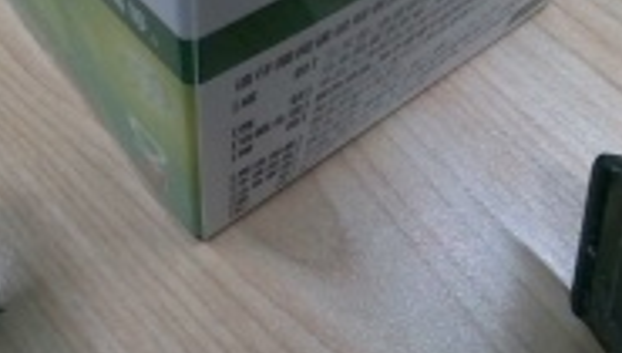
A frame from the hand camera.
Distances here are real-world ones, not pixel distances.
How much is the distance from pixel (156,18) to pixel (206,334)? Roughly is fine.
=> It comes to 2 inches.
Do you think pixel (203,129) or pixel (206,334) is closer to the camera?
=> pixel (203,129)
If I drew a straight line from pixel (287,42) to pixel (408,200), how long would it be? Roughly is fine.
=> 2 inches
How far does the camera sit from pixel (139,341)? Roughly is fine.
=> Around 4 inches.
What's the z-distance of pixel (156,18) from the camera? Roughly is fine.
=> 2 inches from the camera.
Ranking pixel (311,95) and pixel (408,200) by distance from the camera, which comes out farther?
=> I'd go with pixel (408,200).
I want to know how far pixel (287,42) is from the camera. Roughly is fine.
=> Somewhere near 3 inches.
